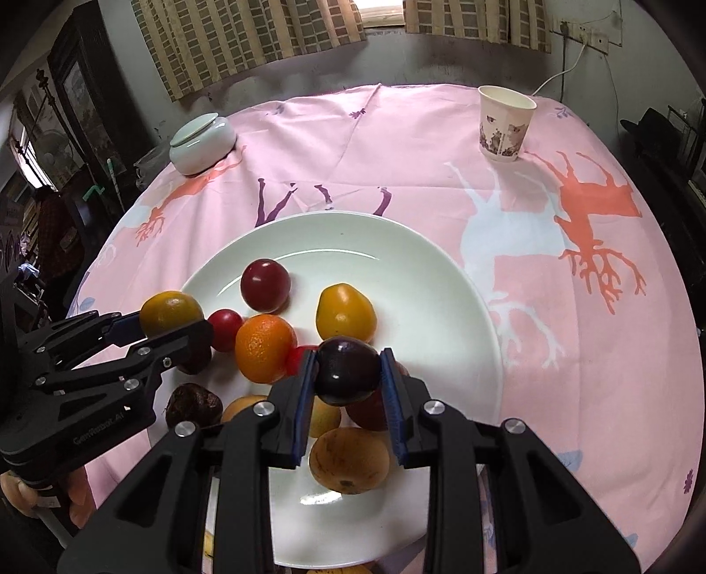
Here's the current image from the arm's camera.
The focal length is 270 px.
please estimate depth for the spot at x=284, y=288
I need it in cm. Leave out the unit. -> 19.8
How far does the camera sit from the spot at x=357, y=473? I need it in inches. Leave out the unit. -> 4.4
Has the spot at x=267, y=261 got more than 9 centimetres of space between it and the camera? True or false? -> true
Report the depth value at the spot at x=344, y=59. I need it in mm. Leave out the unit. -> 736
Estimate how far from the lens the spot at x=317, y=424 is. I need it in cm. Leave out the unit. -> 13.8
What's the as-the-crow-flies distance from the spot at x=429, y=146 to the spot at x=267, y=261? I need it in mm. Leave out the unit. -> 258
